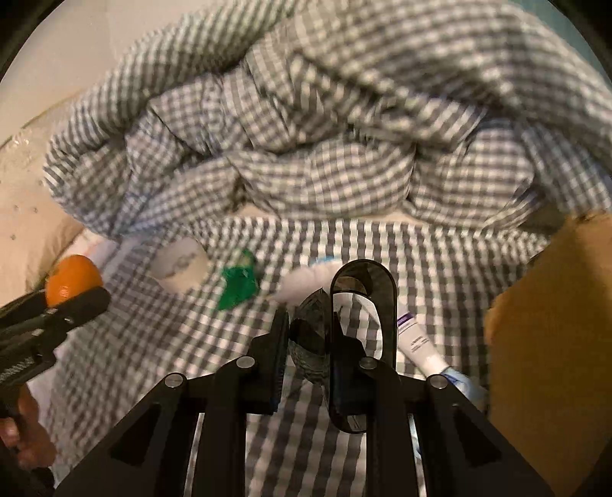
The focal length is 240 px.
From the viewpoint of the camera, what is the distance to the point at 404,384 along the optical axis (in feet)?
0.227

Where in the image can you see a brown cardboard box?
(555, 325)

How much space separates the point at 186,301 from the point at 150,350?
7.8cm

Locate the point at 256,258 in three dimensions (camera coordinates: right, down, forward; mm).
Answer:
(-62, 2, 291)

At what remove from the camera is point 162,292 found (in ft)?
0.923

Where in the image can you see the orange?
(73, 279)

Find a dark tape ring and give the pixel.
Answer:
(386,306)

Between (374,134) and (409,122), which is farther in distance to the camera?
(374,134)

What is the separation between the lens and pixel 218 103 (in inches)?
11.20

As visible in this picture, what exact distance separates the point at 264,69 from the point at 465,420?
350 millimetres

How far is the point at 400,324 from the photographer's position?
0.192m

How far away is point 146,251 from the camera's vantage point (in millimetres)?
330

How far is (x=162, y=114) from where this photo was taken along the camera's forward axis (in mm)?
270

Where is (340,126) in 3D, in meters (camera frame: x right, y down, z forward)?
(0.043, -0.162, 0.261)

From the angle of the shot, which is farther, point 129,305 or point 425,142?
point 129,305

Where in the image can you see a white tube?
(417, 344)

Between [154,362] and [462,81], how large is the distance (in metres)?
0.443

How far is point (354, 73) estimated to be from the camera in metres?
0.190

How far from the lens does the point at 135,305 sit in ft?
0.868

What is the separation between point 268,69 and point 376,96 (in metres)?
0.137

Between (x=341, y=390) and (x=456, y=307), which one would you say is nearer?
(x=341, y=390)
